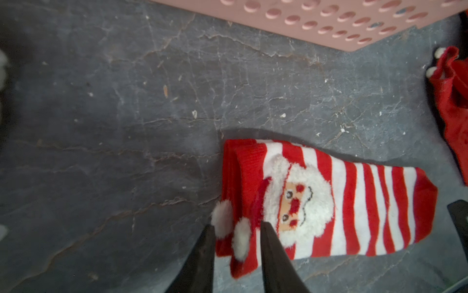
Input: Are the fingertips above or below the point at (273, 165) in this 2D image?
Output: Below
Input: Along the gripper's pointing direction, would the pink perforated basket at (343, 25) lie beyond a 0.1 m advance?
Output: No
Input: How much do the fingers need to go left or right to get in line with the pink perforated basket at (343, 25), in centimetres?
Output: Right: 7.5 cm
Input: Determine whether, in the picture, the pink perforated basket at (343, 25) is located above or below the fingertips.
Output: Above
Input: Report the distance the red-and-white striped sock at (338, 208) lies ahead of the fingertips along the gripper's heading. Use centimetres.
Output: 3.7 cm
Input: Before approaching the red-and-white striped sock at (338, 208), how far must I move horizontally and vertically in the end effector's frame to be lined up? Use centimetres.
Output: Right: 8.6 cm, down: 2.0 cm
